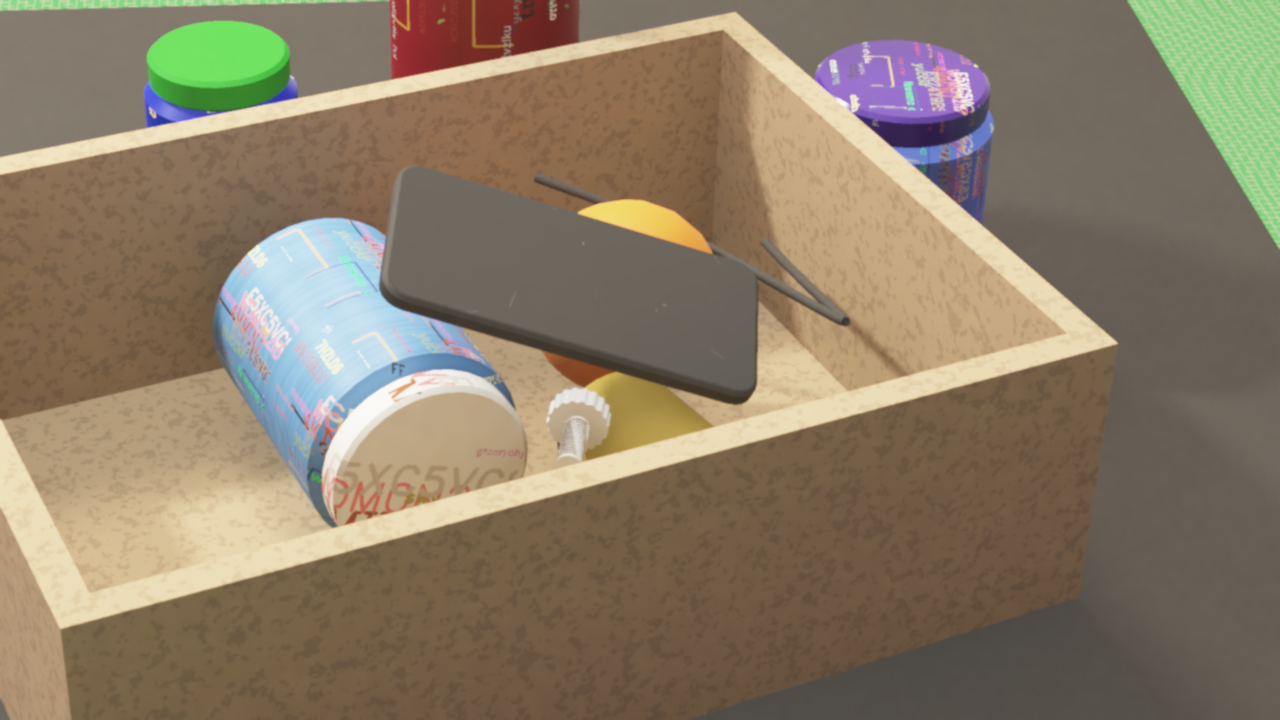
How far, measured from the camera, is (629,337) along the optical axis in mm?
1010

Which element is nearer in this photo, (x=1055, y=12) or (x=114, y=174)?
(x=114, y=174)

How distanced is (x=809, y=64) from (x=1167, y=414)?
1.157ft

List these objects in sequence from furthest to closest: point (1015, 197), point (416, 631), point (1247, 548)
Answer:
point (1015, 197)
point (1247, 548)
point (416, 631)

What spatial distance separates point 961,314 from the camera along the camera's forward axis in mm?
1053

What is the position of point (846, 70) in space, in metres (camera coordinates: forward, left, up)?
(1.167, -0.091, 0.128)

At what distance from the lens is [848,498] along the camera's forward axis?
95.7 centimetres

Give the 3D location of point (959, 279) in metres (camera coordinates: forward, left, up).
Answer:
(1.048, -0.126, 0.032)

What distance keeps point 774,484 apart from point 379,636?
0.151 m

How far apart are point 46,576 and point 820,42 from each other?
2.318 ft

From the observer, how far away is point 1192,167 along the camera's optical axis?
1340 millimetres

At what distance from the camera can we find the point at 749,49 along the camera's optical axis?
1171 mm

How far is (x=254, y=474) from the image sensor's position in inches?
43.05

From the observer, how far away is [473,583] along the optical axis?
89.5 cm

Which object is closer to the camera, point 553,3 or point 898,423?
point 898,423

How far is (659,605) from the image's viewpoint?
3.089ft

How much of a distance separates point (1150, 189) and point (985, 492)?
0.378 meters
